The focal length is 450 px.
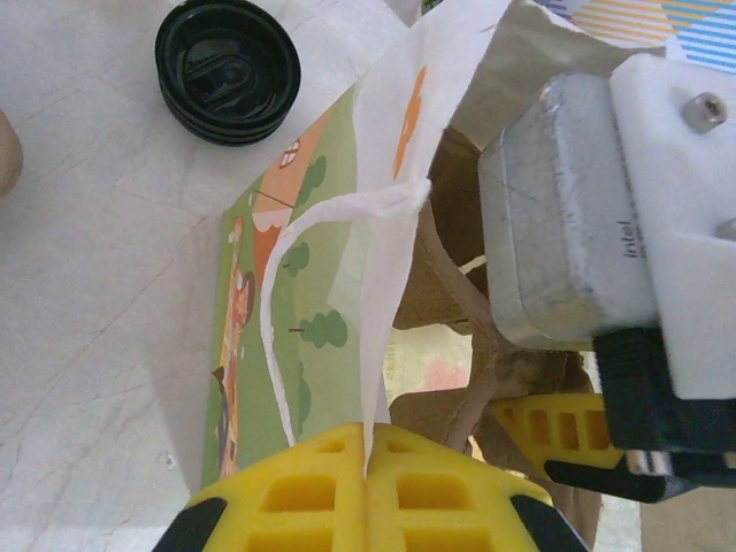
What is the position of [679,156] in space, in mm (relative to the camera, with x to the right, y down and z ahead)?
(43, -16, 60)

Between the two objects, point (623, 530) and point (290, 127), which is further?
point (623, 530)

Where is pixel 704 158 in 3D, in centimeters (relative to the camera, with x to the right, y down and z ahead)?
(4.7, -1.6, 6.1)

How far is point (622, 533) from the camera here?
0.472 m

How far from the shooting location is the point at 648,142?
6.0 centimetres

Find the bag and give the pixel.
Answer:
(259, 334)

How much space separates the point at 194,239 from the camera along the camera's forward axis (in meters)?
0.309

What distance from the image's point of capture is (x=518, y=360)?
0.146m

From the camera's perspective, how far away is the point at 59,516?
0.833 ft

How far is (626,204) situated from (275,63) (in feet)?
0.976

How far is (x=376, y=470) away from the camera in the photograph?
0.229ft

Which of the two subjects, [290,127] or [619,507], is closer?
[290,127]

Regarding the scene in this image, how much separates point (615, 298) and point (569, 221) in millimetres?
12

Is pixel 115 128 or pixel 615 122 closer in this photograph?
pixel 615 122

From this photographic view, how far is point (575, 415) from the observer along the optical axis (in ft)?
0.427

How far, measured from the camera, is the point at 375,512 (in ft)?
0.195

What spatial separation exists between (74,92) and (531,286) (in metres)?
0.325

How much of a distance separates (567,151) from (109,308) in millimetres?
287
